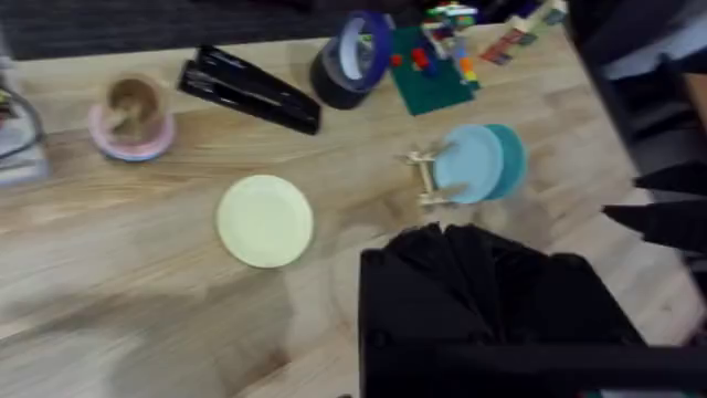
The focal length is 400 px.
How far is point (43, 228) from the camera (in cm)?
38.4
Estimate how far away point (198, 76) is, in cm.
49.3
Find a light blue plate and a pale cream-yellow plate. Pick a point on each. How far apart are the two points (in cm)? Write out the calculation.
Light blue plate: at (470, 164), depth: about 57.4 cm
Pale cream-yellow plate: at (263, 213), depth: about 48.5 cm
Offset in the image plane: about 28.4 cm
Depth offset = 57.4 - 48.5 = 8.9 cm
Straight-line distance = sqrt(offset in the image plane^2 + depth offset^2) = sqrt(28.4^2 + 8.9^2) = 29.8 cm
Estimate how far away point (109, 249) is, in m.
0.404
